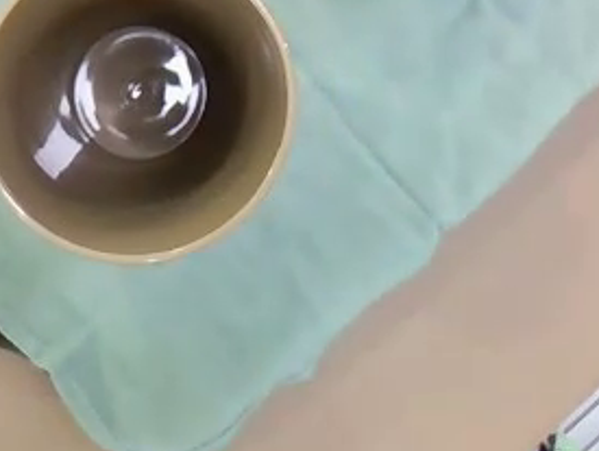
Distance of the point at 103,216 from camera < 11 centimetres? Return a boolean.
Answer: False
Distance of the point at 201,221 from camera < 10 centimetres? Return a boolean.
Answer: False
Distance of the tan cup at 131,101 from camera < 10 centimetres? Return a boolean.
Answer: False
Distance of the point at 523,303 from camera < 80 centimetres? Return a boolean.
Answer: True
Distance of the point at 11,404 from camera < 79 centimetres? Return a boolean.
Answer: True
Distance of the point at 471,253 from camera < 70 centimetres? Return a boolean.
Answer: True
